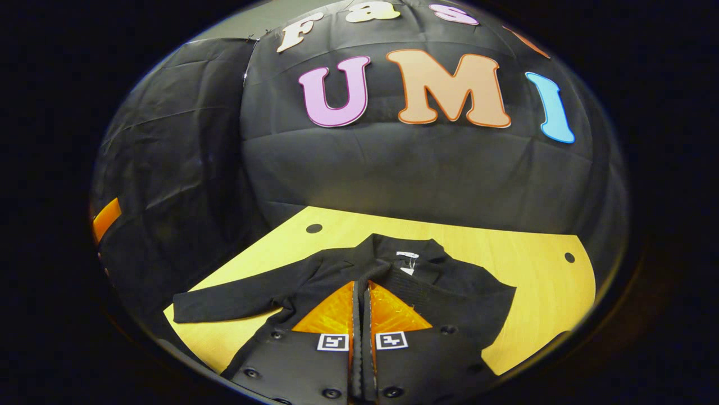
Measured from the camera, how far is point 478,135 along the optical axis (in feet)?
1.328

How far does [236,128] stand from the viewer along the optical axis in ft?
2.392

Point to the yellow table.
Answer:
(533, 264)

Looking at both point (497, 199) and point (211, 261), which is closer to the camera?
point (497, 199)

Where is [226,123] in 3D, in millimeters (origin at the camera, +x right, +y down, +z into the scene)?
(-667, -566, 659)

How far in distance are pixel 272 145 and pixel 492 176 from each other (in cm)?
87.4

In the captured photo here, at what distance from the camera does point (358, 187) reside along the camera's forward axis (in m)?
0.666

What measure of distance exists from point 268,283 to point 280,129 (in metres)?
0.679

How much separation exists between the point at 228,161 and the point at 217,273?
692 millimetres

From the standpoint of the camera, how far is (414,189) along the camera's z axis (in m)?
0.587

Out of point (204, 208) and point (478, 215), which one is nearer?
point (478, 215)

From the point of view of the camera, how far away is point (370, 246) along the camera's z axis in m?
0.448

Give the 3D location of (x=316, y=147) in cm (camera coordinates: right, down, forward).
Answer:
(-14.4, -31.0, 64.0)

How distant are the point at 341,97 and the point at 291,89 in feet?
0.808

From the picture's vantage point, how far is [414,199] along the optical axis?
0.605 m

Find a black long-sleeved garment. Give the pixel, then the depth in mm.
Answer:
(449, 292), 286 mm

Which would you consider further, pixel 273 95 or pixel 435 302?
pixel 273 95

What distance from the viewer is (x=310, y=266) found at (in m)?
0.405

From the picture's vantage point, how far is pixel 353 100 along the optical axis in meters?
0.496
